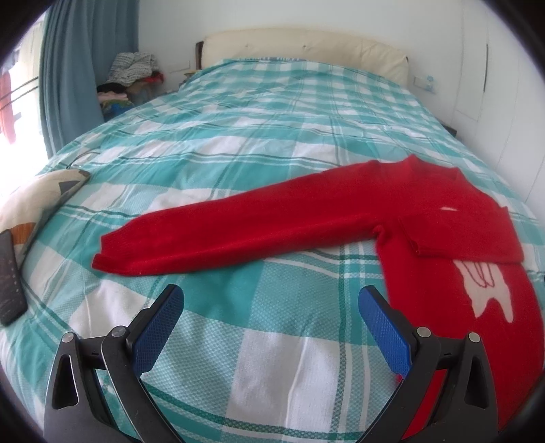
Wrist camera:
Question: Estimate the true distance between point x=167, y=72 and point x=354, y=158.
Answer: They're about 84.1 in apart.

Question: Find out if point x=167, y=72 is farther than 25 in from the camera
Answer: yes

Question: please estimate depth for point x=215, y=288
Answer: Approximately 6.9 in.

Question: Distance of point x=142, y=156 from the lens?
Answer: It's 14.9 in away.

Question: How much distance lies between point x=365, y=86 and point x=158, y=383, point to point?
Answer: It's about 61.0 in.

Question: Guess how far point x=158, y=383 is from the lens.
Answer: Roughly 4.2 in from the viewpoint.

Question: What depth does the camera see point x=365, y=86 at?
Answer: Its depth is about 40.7 in.

